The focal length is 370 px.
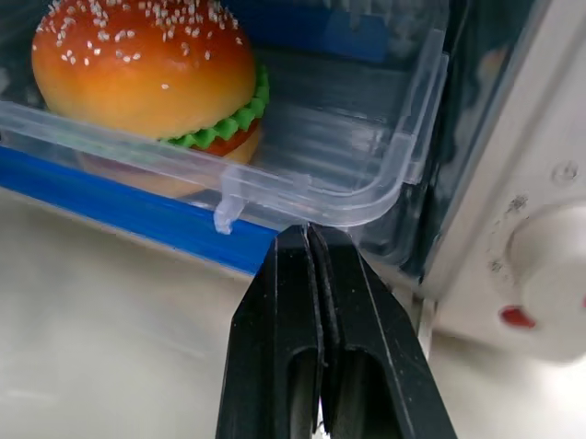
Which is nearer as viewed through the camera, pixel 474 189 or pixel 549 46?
pixel 549 46

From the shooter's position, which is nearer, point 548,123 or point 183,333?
point 548,123

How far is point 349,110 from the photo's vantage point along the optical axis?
0.738 feet

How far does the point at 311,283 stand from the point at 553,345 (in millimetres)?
100

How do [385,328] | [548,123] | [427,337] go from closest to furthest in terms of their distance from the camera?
[385,328]
[548,123]
[427,337]

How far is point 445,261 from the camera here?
0.123 metres

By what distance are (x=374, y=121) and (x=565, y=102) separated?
0.468ft

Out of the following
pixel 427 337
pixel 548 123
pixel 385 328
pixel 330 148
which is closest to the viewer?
pixel 385 328

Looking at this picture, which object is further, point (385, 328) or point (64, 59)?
point (64, 59)

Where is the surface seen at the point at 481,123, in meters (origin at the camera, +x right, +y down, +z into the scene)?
(0.051, -0.026, 0.099)

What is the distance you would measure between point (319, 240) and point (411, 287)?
76 mm

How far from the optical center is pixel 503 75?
8.9 centimetres

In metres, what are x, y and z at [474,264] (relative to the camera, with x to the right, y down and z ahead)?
(0.058, 0.014, 0.117)

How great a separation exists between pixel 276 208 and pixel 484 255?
66 mm

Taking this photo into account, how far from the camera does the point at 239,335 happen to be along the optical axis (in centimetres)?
6.3

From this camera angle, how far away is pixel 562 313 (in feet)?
0.347

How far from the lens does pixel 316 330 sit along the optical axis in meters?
0.061

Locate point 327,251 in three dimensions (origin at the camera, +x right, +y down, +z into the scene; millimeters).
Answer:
(7, 7, 77)

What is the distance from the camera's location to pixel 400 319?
0.210 feet

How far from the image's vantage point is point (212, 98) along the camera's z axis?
0.510ft

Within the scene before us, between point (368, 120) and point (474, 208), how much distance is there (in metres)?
0.127

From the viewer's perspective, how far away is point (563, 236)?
0.095 m

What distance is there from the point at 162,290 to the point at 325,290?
142mm
